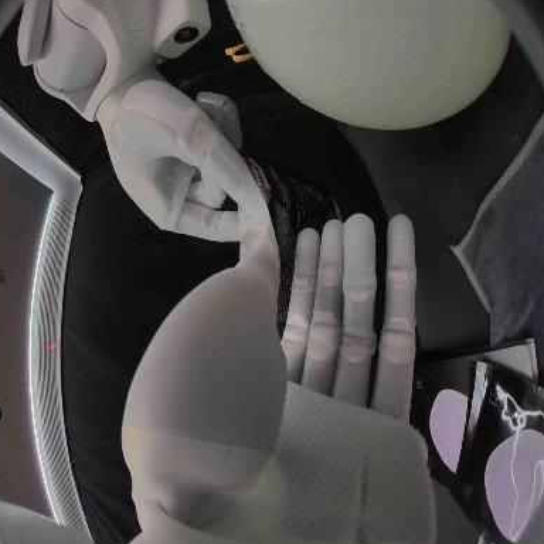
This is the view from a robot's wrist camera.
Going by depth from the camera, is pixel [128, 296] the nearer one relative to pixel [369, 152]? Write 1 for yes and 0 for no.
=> 0
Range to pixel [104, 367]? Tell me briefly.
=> The z-distance from the camera to pixel [104, 367] is 60.6 cm.
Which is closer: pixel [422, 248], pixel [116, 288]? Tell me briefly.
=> Of pixel [422, 248] and pixel [116, 288], the shallower in depth is pixel [422, 248].
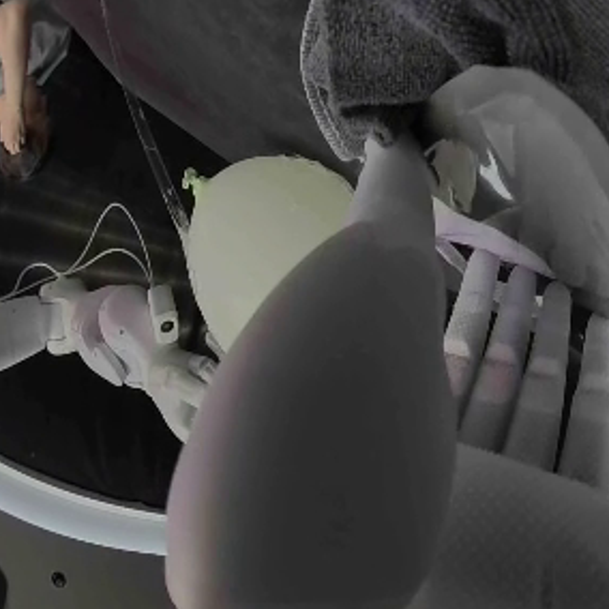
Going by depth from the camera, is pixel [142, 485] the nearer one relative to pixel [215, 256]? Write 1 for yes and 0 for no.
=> 0
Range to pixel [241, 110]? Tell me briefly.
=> The z-distance from the camera to pixel [241, 110] is 24.5 cm.
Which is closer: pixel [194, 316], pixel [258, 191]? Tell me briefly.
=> Of pixel [194, 316] and pixel [258, 191], the shallower in depth is pixel [258, 191].
